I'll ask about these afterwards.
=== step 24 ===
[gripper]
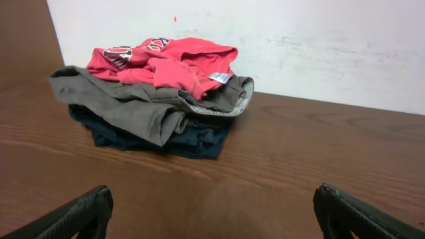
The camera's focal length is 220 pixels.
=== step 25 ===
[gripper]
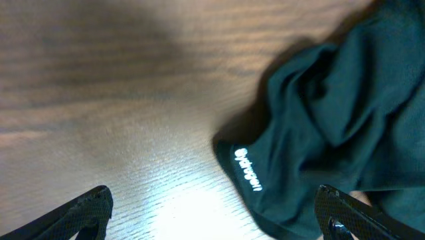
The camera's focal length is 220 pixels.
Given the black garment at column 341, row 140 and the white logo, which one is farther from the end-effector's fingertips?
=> black garment
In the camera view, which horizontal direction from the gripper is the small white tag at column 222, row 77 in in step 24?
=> right
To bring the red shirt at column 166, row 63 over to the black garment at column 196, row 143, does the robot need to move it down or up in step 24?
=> down
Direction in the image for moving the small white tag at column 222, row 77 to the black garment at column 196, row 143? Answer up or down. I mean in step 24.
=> down
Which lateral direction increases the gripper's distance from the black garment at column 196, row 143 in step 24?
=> right
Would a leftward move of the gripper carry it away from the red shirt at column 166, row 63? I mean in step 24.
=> no
